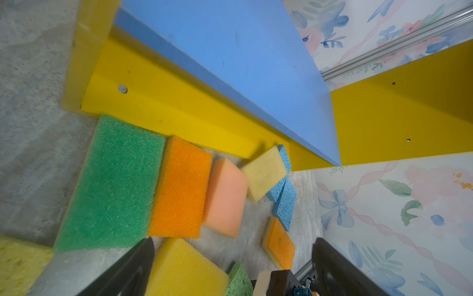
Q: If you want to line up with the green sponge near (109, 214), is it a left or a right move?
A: Left
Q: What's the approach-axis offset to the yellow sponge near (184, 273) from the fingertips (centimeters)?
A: Around 6 cm
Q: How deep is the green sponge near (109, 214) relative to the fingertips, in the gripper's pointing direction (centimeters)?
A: Around 5 cm
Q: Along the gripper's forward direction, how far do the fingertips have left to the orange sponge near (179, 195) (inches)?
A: Around 4 in
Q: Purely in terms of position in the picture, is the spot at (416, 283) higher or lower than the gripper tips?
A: Lower
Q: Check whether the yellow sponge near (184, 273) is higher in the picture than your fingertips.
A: No
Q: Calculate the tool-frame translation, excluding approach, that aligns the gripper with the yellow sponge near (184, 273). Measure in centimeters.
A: Left by 6 cm, down by 12 cm
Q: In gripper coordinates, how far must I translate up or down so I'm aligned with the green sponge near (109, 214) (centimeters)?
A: Down by 3 cm
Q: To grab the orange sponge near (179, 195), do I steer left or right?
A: Left
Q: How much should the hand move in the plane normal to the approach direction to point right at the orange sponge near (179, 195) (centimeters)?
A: Left by 7 cm, down by 5 cm
